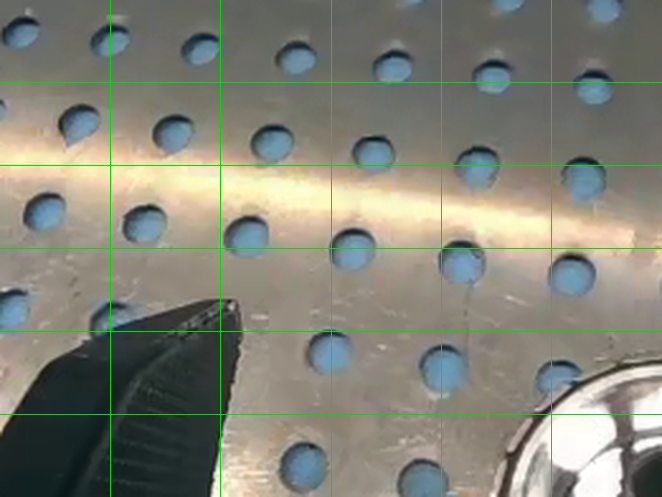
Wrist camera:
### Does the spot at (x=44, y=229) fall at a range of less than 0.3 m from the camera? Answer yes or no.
Yes

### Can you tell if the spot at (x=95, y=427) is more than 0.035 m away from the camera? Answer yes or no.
Yes

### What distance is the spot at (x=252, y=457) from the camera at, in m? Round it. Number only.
0.17

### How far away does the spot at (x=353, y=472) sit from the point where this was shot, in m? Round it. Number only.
0.17

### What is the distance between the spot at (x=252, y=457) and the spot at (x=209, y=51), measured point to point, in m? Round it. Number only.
0.08

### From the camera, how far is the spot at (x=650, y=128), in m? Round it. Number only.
0.18

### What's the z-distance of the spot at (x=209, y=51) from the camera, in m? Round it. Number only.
0.21

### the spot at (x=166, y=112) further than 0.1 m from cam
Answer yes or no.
Yes

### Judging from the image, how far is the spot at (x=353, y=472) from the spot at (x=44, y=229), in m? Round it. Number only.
0.07

